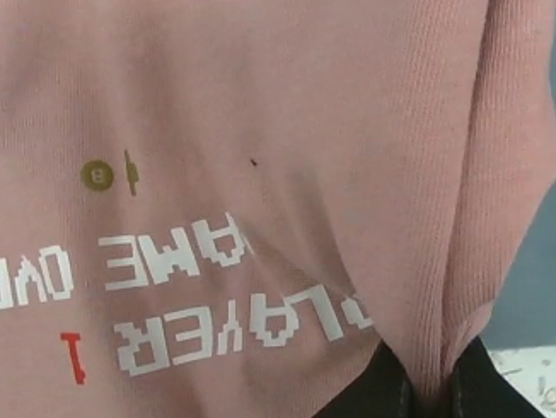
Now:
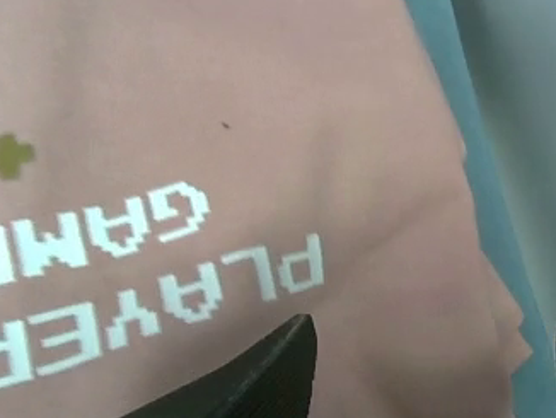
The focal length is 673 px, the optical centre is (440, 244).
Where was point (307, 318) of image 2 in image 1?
on the gripper
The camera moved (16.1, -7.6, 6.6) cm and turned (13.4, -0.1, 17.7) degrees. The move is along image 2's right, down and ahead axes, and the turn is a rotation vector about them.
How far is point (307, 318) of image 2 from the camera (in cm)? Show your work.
In image 1: it moves with the camera, so can't triangulate
Estimated depth ≈ 14.4 cm
